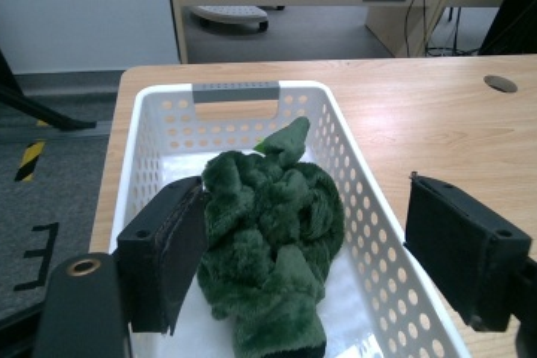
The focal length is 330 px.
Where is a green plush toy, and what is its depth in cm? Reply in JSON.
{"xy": [273, 211], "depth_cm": 18.9}
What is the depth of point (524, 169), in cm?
36.3
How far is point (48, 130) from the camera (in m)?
1.19
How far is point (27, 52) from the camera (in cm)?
124.0
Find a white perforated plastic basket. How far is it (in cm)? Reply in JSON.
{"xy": [384, 316], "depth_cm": 21.9}
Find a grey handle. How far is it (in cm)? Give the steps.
Location: (240, 91)
Edges: (193, 93), (279, 90)
Apparent size = sqrt((279 - 193)^2 + (93 - 90)^2) = 86 px
Real size ≈ 7.8 cm
Depth = focal length * real size / apparent size = 330 * 7.8 / 86 = 29.9 cm
